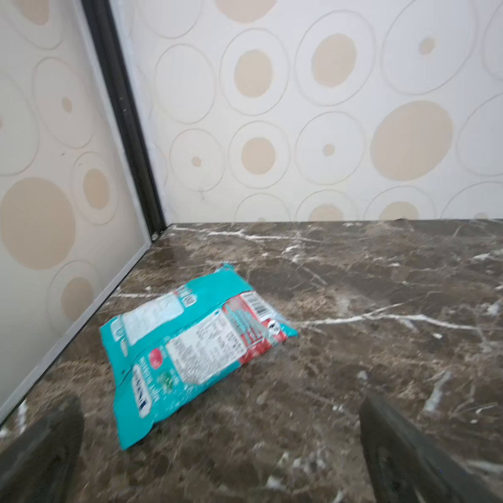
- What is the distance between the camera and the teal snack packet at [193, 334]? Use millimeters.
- 258 mm
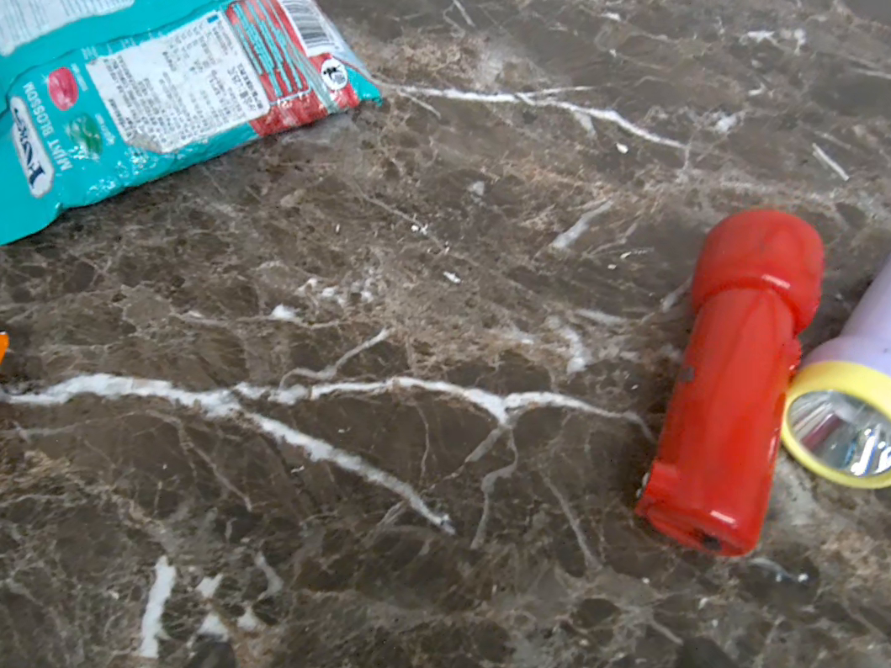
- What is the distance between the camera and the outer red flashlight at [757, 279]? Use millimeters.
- 209 mm
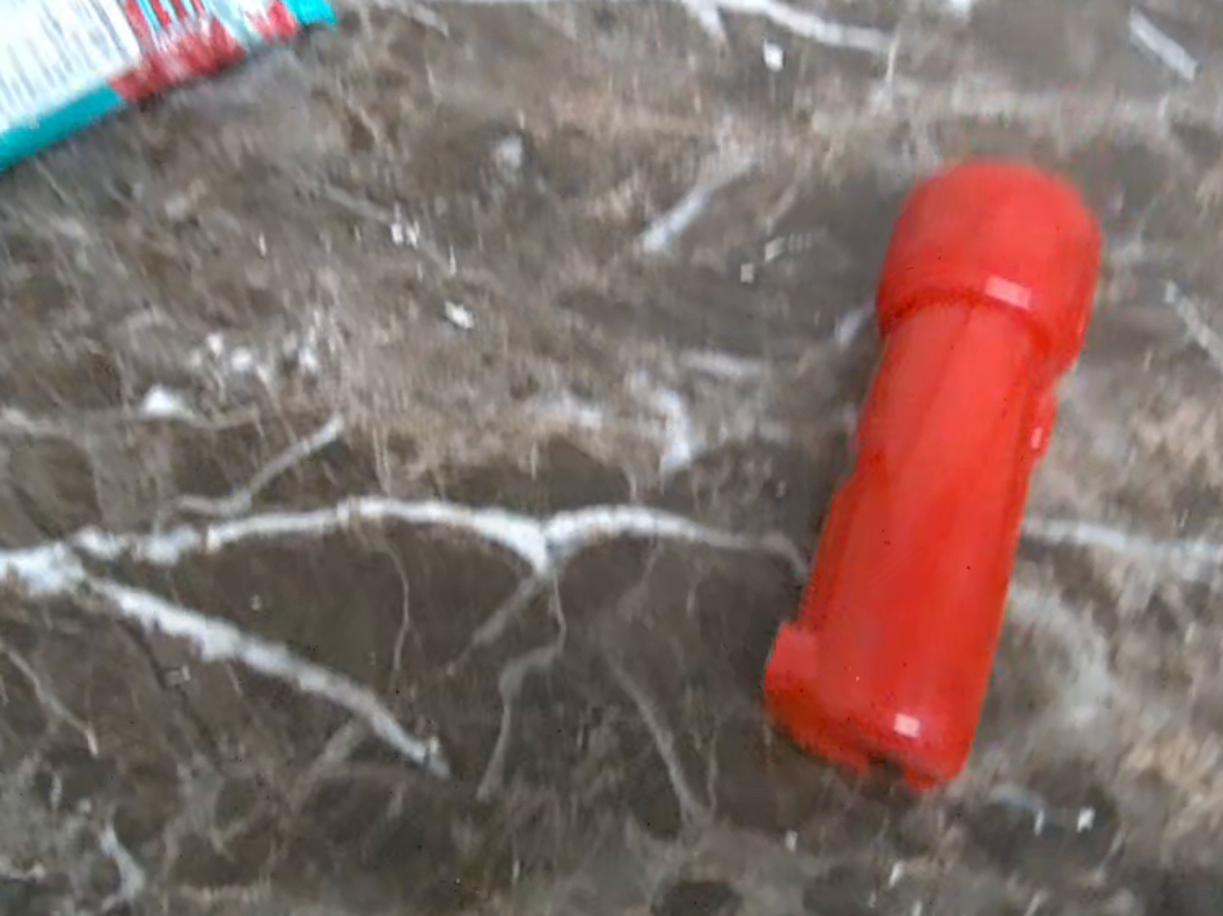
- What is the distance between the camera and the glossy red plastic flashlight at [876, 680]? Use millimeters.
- 194 mm
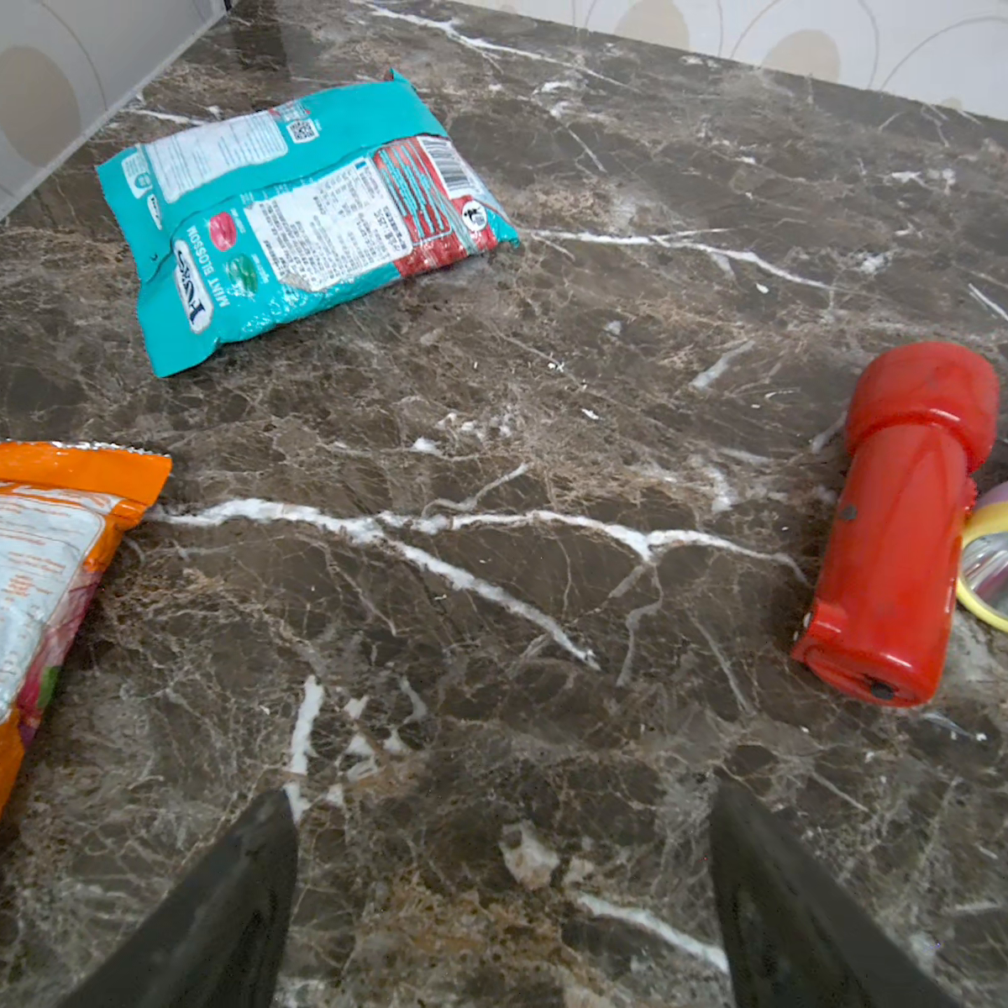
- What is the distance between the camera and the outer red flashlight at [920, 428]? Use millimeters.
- 196 mm
